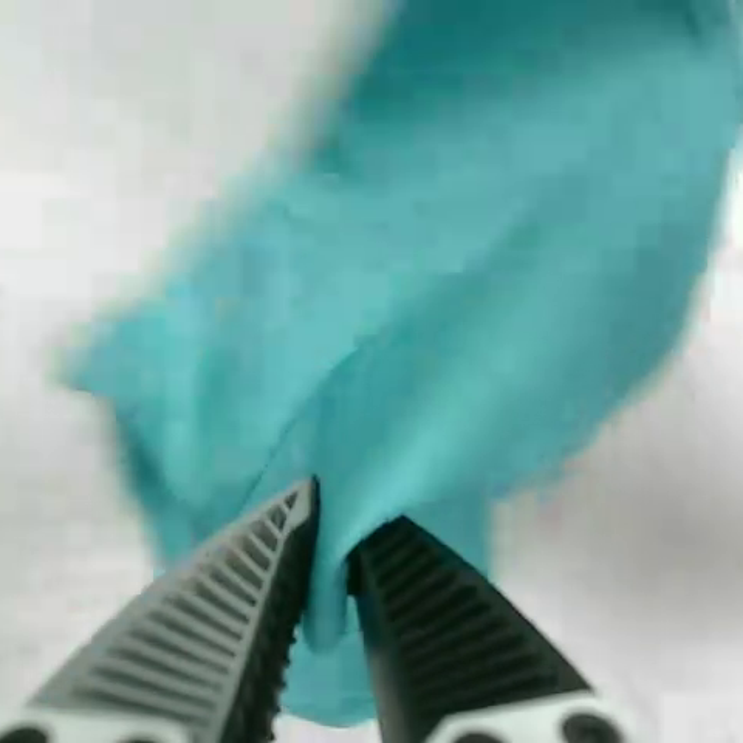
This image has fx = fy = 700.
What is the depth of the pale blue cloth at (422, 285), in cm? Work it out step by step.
Physical size ≈ 13.2 cm
Edge pixels: (286, 173), (594, 426)
Apparent size = √((594 - 286)² + (426 - 173)²) = 399 px
Depth = focal length · physical size / apparent size = 700 · 13.2 / 399 = 23.2 cm
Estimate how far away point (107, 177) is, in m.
0.24
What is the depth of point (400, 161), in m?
0.22
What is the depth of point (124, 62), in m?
0.23
